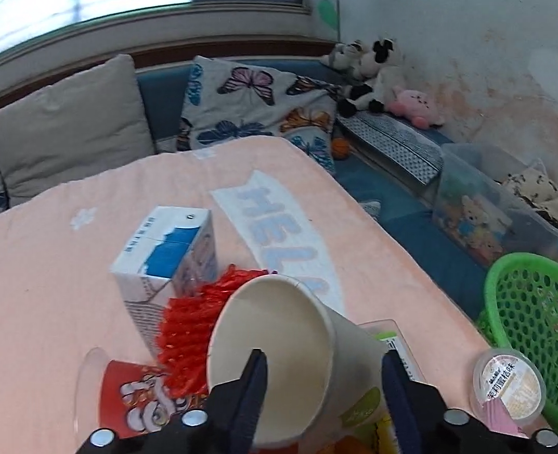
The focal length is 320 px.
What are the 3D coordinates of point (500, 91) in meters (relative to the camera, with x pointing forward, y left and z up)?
(0.828, -0.715, 0.497)

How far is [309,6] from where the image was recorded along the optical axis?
1.70 metres

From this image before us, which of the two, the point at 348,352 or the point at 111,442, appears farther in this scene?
the point at 348,352

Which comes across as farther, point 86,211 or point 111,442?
point 86,211

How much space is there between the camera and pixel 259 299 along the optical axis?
0.472ft

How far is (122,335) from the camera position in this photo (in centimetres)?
24.1

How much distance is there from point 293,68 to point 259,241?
3.677ft

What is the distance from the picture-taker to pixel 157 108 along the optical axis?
1.07 meters

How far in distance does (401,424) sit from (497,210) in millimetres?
807

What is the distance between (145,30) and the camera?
143.8 centimetres

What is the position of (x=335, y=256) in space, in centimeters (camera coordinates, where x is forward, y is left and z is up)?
(32.9, -5.8, -3.0)

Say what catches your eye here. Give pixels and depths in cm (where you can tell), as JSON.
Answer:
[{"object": "white paper cup", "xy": [282, 355]}, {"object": "peach-covered tabletop", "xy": [37, 298]}, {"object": "red snack tub", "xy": [135, 397], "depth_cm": 12.9}]

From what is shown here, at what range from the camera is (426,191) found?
97.3cm

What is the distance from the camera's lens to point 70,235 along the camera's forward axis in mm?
347

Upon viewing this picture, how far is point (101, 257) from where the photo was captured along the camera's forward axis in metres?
0.32

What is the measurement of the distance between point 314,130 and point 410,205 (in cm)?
45.3

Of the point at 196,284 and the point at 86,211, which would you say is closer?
the point at 196,284

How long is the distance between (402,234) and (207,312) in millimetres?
808
